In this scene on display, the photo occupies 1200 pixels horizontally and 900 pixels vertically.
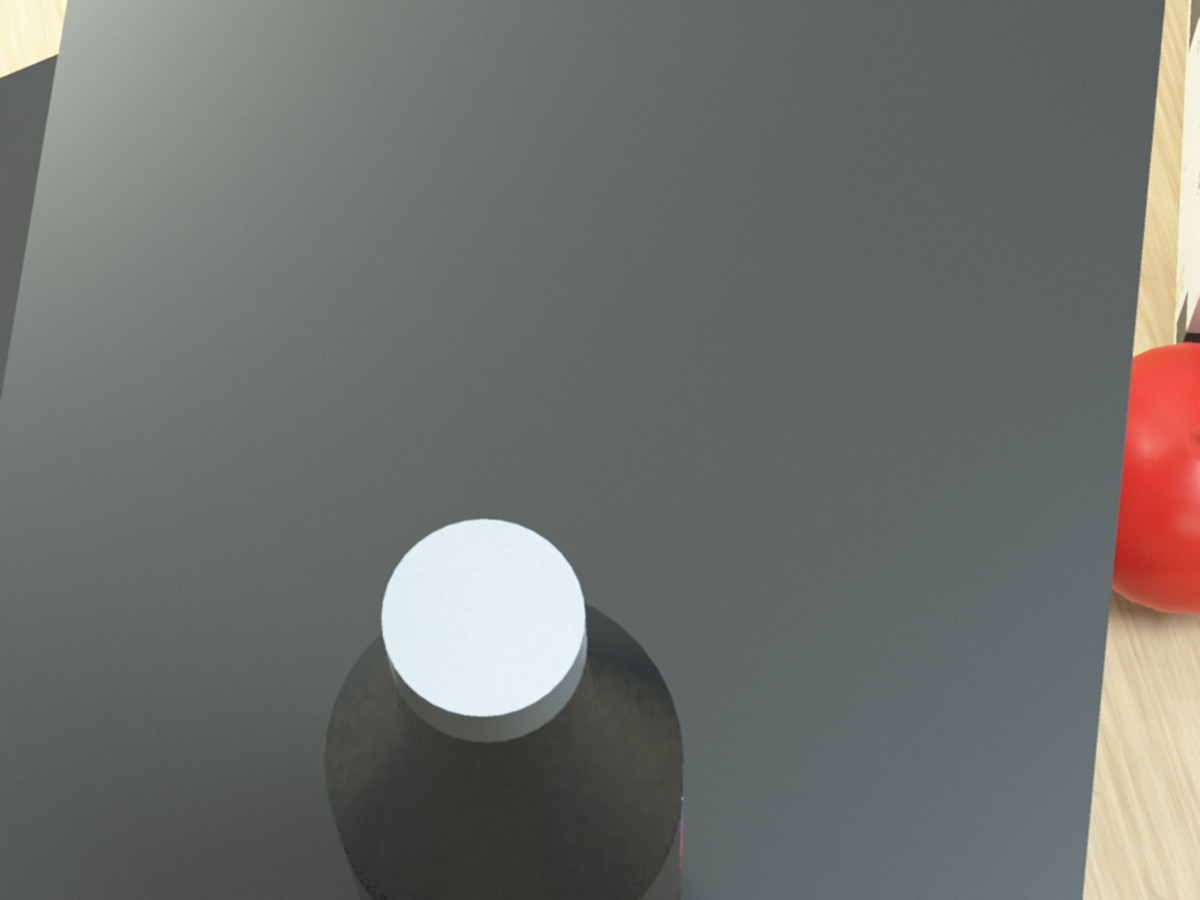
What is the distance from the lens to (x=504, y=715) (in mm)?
674

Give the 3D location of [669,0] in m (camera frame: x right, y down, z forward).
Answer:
(0.014, -0.093, 0.954)

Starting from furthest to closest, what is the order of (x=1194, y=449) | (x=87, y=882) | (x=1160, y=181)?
(x=1160, y=181)
(x=1194, y=449)
(x=87, y=882)

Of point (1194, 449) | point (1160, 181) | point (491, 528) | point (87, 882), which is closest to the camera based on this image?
point (491, 528)

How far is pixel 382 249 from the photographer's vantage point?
3.080 feet

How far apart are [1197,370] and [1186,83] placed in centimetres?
12.9

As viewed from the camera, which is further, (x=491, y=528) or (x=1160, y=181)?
(x=1160, y=181)

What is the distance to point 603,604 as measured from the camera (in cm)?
91.7

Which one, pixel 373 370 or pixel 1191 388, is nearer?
pixel 373 370

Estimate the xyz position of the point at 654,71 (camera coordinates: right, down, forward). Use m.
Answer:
(0.011, -0.078, 0.949)

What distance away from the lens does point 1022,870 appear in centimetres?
90.0

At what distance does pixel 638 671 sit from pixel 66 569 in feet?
0.65

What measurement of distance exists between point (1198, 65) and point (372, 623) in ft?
1.76

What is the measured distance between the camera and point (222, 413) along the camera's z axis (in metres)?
0.93

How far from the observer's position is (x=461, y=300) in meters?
0.94

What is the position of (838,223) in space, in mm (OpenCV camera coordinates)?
(49, -46, 939)

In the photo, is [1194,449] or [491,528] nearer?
[491,528]

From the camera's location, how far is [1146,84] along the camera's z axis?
3.107 ft

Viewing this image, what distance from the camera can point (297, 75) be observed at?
3.117 ft

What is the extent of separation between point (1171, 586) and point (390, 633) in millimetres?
675

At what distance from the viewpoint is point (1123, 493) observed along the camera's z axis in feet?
4.32

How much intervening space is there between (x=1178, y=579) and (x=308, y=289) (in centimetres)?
45.1

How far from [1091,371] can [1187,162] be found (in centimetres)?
47.7
